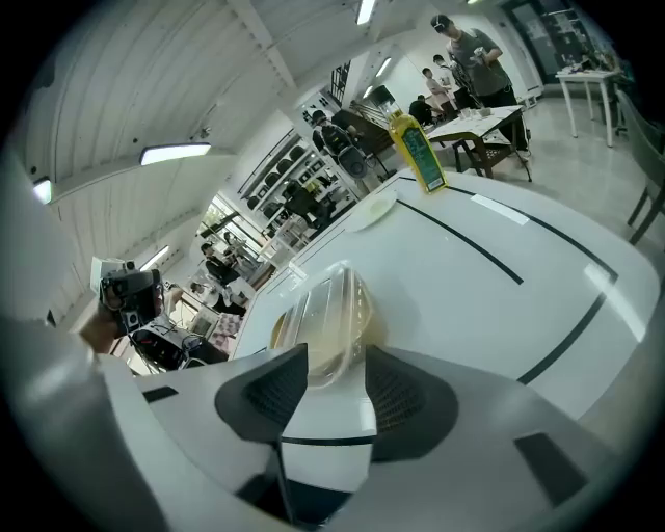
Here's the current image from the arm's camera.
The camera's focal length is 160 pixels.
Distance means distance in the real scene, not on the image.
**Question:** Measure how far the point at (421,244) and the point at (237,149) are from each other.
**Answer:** That's roughly 456.9 cm.

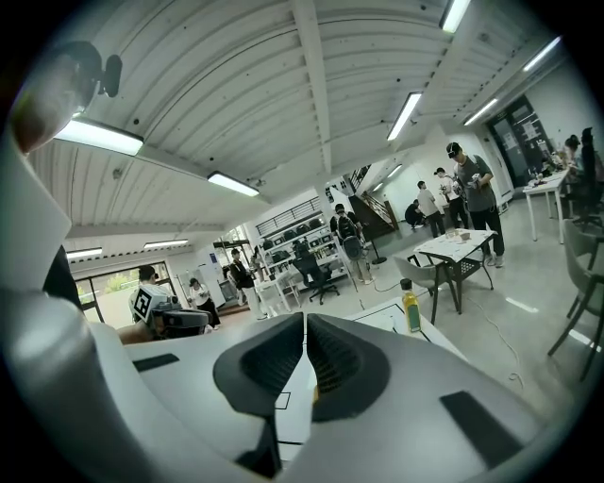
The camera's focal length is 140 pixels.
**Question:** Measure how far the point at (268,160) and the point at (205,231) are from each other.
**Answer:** That's roughly 296.6 cm.

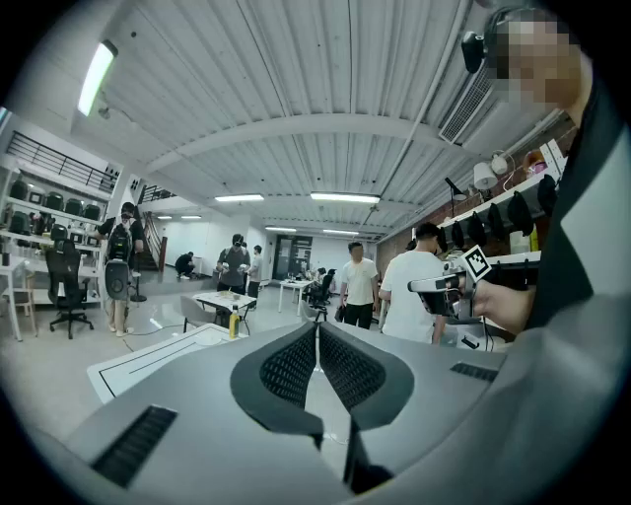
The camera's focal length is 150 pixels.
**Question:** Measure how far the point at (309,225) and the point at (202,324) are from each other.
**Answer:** That's roughly 465.6 cm.

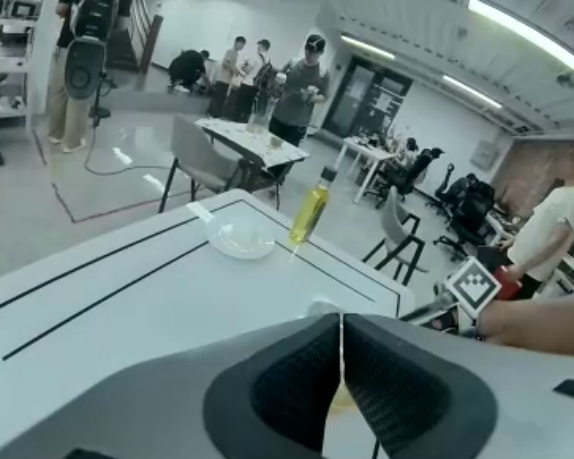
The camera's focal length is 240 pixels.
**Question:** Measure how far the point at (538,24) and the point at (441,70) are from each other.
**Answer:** That's roughly 261.2 cm.

